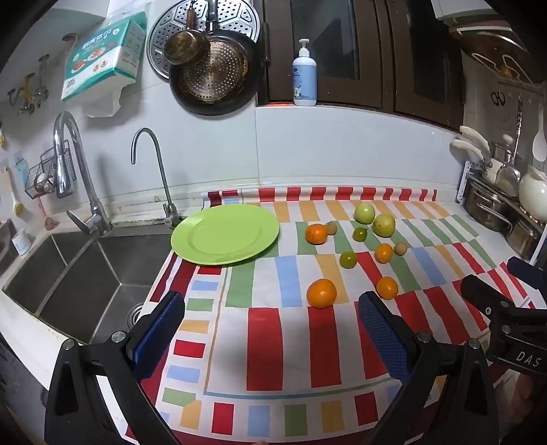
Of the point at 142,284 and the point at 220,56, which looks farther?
the point at 142,284

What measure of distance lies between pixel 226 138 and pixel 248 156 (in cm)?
7.2

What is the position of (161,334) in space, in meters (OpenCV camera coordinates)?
(-0.049, 0.045, 0.076)

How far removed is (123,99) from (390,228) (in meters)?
0.745

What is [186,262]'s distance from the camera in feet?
1.178

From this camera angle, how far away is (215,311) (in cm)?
27.0

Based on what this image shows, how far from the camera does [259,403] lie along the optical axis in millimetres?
165

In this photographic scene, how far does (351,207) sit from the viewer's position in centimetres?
51.8

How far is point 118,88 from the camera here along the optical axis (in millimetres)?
323

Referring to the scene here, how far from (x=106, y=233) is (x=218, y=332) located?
52.2 cm

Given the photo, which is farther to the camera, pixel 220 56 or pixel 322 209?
pixel 322 209

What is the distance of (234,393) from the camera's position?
17.4 centimetres

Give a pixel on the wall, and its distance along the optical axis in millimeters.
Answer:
(213, 145), 490 millimeters

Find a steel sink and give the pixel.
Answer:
(79,277)

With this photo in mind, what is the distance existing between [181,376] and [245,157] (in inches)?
19.13

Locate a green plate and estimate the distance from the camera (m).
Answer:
(224, 234), 0.423 m

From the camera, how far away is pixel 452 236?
0.385 m

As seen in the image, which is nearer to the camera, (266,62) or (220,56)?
(220,56)

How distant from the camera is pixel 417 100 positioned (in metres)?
0.449

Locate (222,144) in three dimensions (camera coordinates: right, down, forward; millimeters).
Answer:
(-124, -224, 489)
